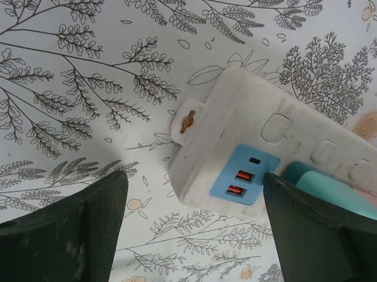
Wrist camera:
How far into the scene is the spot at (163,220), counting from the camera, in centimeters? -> about 18 centimeters
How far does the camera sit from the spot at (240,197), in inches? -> about 6 inches
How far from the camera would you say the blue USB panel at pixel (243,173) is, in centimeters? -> about 14 centimeters
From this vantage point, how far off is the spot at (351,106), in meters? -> about 0.19 meters
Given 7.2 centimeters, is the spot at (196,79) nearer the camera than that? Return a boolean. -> false
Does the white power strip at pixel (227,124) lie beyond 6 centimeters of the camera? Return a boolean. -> true
